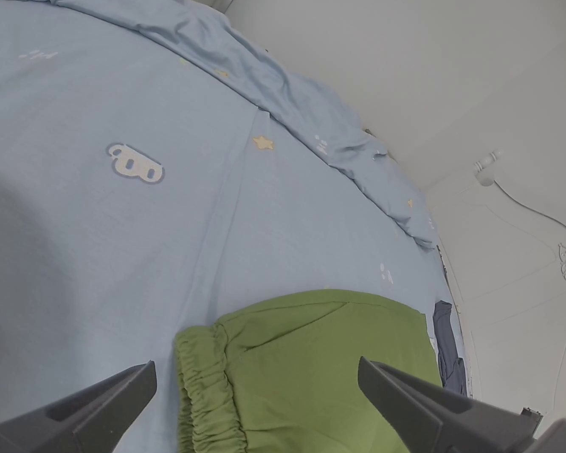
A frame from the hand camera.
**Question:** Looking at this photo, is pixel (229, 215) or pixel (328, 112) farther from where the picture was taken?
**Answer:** pixel (328, 112)

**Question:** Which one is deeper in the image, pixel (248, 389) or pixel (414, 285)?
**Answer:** pixel (414, 285)

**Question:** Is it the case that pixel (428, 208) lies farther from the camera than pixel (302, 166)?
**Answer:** yes

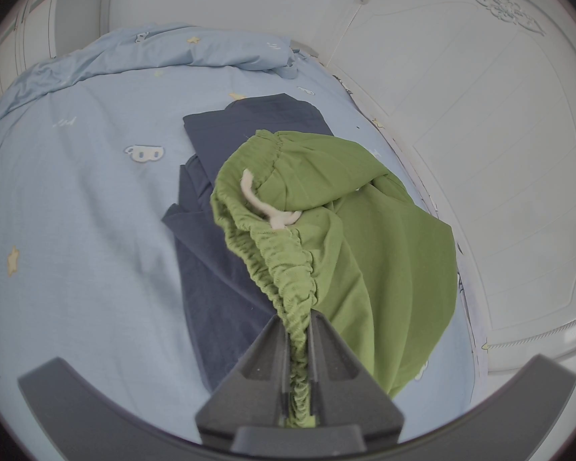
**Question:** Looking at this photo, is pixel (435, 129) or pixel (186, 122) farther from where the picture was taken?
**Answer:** pixel (435, 129)

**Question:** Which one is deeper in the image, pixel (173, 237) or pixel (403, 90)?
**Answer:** pixel (403, 90)

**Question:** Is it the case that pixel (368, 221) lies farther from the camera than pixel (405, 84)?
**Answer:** no

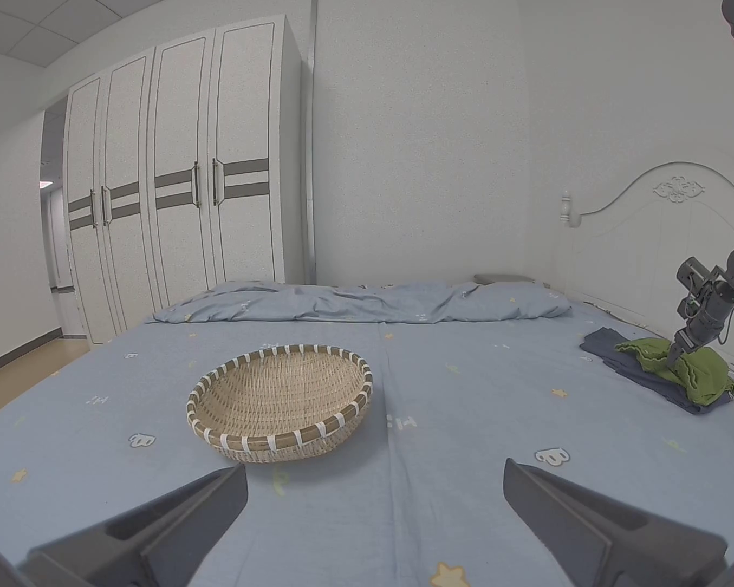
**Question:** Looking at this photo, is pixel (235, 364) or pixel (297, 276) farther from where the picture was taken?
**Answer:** pixel (297, 276)

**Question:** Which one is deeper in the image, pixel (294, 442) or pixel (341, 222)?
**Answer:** pixel (341, 222)

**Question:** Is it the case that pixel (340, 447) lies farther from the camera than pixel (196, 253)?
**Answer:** no

